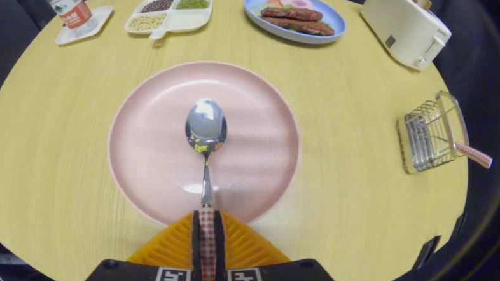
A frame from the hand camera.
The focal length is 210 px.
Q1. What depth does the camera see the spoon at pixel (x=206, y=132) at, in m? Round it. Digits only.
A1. 0.18

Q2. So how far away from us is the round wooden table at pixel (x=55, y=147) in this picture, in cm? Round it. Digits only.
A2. 20

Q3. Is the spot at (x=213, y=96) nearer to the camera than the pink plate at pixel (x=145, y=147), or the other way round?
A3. pink plate at pixel (x=145, y=147)

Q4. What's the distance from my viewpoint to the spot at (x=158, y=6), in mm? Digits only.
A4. 297

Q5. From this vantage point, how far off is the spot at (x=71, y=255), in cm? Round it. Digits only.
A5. 14

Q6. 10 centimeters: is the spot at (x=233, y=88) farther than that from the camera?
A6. Yes.

